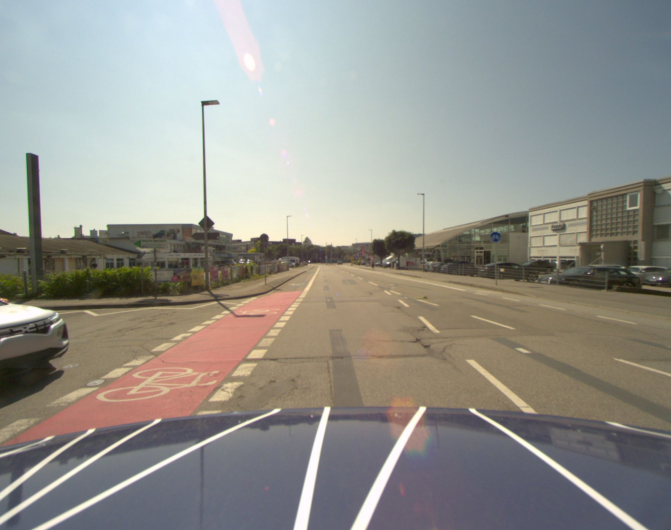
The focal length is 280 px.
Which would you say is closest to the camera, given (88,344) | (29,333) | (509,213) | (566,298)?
(29,333)

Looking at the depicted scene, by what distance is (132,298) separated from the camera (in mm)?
11578

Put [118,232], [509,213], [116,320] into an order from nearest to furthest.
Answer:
[116,320] → [509,213] → [118,232]

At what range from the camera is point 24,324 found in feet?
12.2

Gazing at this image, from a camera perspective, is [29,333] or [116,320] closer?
[29,333]

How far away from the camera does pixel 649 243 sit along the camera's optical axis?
2670 centimetres

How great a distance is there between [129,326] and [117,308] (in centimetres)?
283

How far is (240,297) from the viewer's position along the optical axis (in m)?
12.4

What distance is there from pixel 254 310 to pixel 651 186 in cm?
3669

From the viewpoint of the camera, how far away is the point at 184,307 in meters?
10.2

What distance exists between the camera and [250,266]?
895 inches

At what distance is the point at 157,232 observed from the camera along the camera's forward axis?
5319 centimetres

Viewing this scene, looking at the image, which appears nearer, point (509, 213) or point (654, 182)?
point (654, 182)

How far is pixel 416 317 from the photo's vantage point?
8.08 metres

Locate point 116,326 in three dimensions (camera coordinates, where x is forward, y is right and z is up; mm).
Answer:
(7633, -6090, -1710)

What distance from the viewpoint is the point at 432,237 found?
5763 cm

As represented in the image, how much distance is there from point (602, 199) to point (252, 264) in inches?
1424

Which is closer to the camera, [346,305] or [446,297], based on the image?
[346,305]

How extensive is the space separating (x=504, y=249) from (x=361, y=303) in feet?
161

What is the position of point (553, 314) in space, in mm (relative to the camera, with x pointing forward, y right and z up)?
(8876, 6681, -1521)

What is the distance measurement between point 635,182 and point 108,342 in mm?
40070

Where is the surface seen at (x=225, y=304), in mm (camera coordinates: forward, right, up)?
(10797, -4304, -1542)

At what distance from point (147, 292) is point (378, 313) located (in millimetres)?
9744
